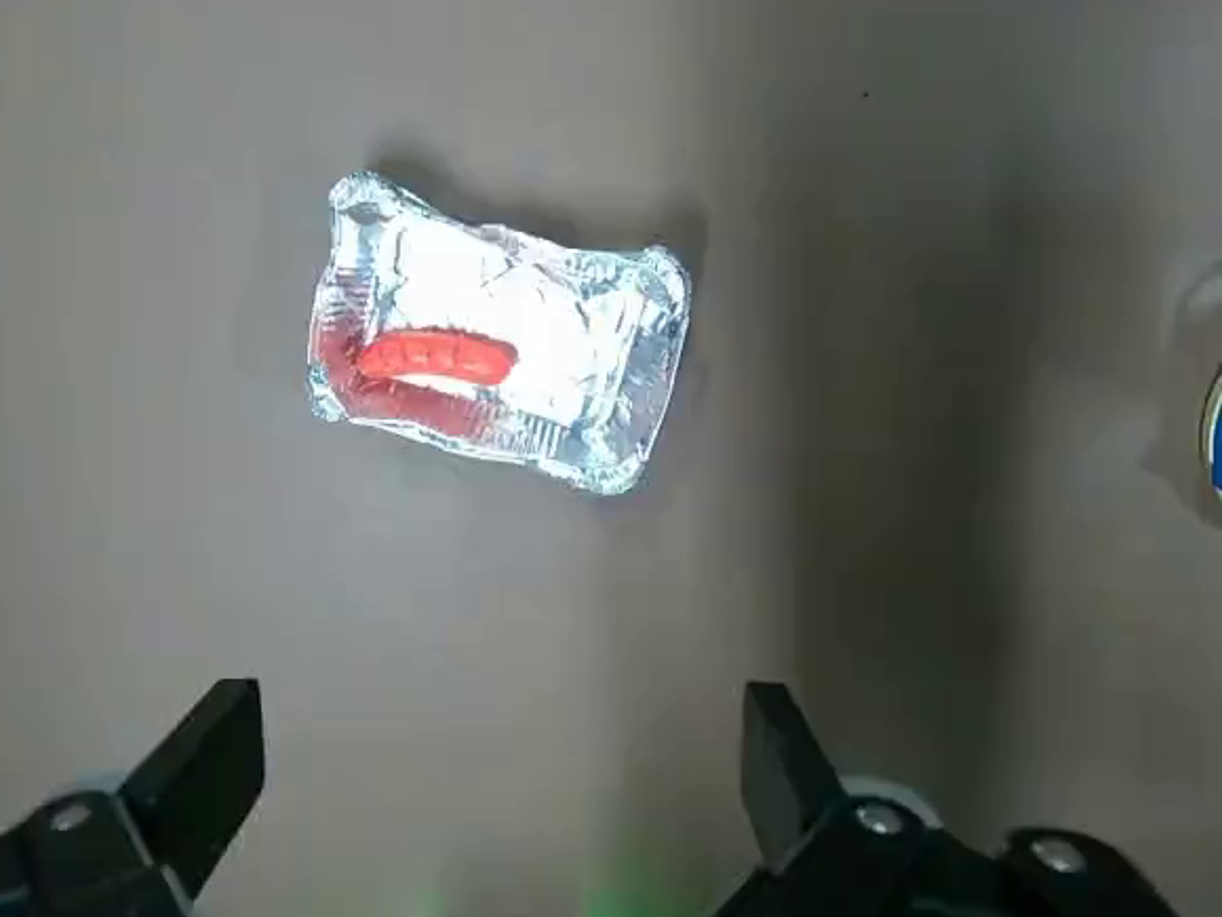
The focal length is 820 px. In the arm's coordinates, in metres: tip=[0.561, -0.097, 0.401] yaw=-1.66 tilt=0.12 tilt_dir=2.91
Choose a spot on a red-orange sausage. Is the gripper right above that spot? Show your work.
Red-orange sausage: at (475, 359)
Where the gripper would land: (558, 364)
Error right in the picture ~ -0.054 m
Error up in the picture ~ 0.003 m
Picture right, in the arm's axes = (cos(yaw), sin(yaw)) = (cos(-1.66), sin(-1.66)) = (-0.089, -0.996)
Picture up, in the arm's axes = (-sin(yaw), cos(yaw)) = (0.996, -0.089)
Move = error right * picture right + error up * picture up = -0.054 * (-0.089, -0.996) + 0.003 * (0.996, -0.089) = (0.008, 0.054) m
Goal = tip + move = (0.561, -0.097) + (0.008, 0.054) = (0.569, -0.043) m
Distance to move = sqrt(0.008**2 + 0.054**2) = 0.055 m
Lined up (within 0.02 m)? 0.055 >= 0.02, so no
